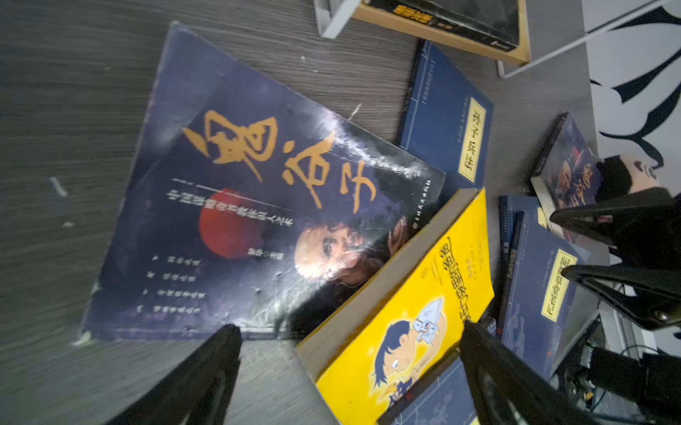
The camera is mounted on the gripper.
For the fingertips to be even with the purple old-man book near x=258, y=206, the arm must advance 7 centimeters.
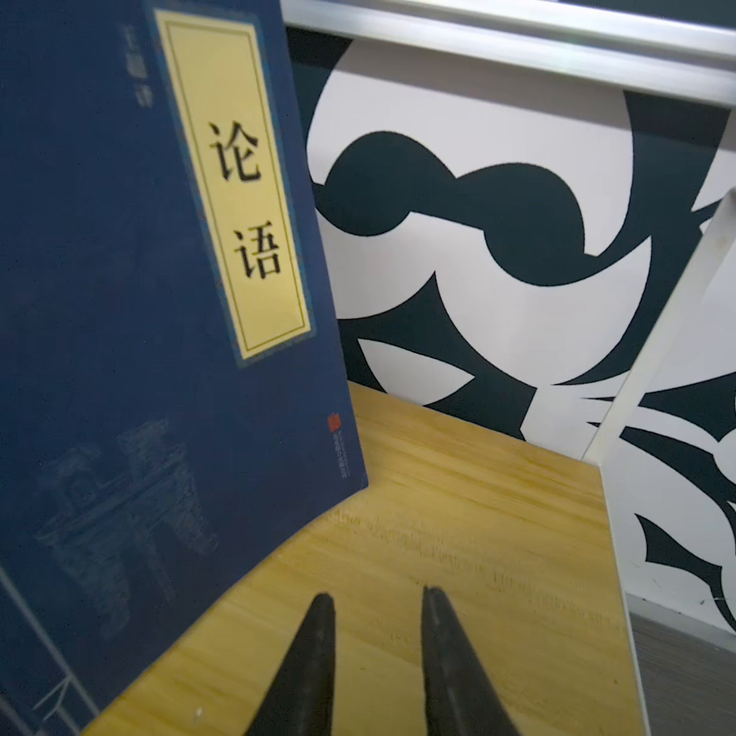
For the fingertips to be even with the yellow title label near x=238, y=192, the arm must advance 9 centimeters.
